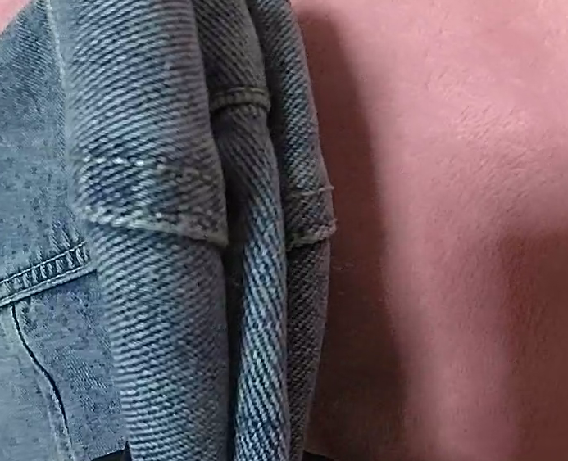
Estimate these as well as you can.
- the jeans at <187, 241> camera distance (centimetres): 6.0
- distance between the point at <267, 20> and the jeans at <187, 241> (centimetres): 4.3
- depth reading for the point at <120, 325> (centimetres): 6.0
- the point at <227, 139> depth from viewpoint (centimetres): 7.0
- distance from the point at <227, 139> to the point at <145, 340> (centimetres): 3.0
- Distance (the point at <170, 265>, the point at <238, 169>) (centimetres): 1.8
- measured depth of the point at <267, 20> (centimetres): 8.0
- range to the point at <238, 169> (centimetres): 6.9
